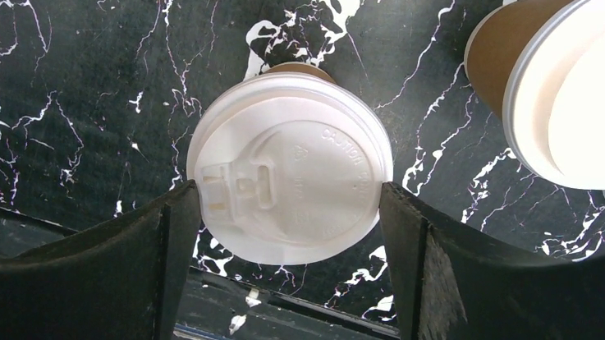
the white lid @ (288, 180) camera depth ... 14.1 cm.
